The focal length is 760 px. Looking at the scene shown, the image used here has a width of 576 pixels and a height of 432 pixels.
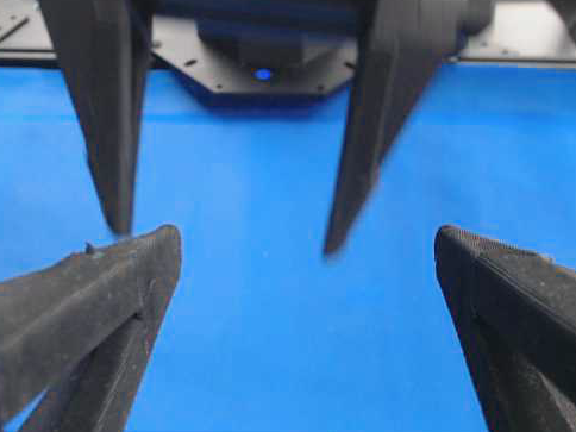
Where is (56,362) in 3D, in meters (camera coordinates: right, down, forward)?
(-0.033, 0.021, 0.109)

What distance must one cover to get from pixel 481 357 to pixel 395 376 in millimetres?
304

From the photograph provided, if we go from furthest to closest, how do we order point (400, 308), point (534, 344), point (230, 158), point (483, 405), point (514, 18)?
1. point (514, 18)
2. point (230, 158)
3. point (400, 308)
4. point (483, 405)
5. point (534, 344)

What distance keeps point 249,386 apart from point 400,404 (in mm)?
85

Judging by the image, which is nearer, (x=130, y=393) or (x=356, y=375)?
(x=130, y=393)

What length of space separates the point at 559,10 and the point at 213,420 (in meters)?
0.528

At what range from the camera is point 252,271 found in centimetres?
48.3

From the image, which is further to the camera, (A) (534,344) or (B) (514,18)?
(B) (514,18)

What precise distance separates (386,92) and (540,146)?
16.15 inches

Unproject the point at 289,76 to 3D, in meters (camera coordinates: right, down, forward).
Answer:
(0.001, -0.108, 0.588)

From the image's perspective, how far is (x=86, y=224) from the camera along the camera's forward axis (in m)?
0.508

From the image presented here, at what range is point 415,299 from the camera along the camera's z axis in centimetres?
47.1

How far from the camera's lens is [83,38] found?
18.9 centimetres

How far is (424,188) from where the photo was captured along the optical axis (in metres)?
0.540

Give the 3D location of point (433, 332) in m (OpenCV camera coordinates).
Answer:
(0.087, 0.070, 0.454)

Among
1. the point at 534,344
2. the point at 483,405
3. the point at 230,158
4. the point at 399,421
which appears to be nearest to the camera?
the point at 534,344

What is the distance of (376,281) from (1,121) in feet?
1.028

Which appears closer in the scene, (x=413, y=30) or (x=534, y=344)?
(x=534, y=344)

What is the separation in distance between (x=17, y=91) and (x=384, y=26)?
1.533ft

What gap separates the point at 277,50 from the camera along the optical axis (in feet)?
1.919

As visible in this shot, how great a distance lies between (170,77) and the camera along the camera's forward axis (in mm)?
602

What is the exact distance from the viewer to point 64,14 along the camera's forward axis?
18.7 centimetres

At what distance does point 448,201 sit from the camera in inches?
20.94
